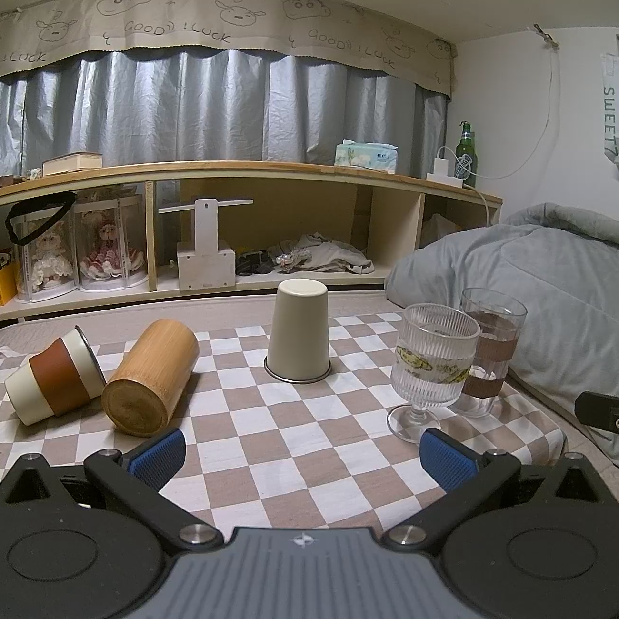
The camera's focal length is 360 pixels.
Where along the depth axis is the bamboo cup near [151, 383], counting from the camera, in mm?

approx. 285 millimeters

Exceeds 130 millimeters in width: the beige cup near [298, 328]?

no

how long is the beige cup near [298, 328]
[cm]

approx. 12.0 centimeters

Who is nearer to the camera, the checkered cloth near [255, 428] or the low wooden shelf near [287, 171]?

the checkered cloth

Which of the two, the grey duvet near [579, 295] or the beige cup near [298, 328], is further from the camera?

the grey duvet

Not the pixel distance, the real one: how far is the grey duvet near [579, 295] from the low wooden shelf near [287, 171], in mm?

approx. 638 millimeters

